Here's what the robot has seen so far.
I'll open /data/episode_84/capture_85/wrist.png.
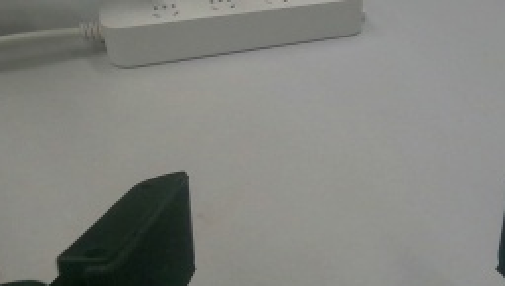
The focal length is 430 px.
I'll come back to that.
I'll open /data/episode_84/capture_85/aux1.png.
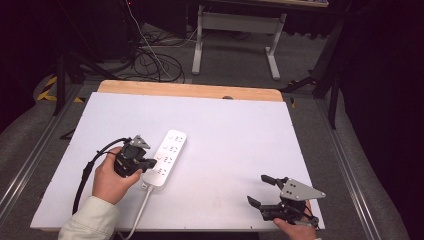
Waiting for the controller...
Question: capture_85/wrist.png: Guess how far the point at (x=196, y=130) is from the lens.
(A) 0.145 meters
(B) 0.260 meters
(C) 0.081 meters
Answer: (B)

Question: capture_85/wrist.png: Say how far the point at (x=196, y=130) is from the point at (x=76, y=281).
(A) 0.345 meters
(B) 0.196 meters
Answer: (B)

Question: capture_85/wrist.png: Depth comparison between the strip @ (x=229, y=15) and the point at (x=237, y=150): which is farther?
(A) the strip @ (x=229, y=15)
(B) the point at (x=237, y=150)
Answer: (A)

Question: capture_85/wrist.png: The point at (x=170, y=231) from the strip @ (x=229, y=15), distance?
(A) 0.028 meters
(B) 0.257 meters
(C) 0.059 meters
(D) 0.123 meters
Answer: (B)

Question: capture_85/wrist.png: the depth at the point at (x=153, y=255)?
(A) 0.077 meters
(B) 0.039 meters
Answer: (A)

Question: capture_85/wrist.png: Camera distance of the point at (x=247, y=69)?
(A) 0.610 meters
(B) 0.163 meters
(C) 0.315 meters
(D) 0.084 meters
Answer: (C)

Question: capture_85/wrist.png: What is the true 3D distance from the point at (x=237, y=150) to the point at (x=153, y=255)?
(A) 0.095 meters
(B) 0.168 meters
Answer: (B)

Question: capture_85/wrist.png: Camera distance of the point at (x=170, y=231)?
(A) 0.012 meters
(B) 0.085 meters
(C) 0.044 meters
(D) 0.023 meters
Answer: (B)

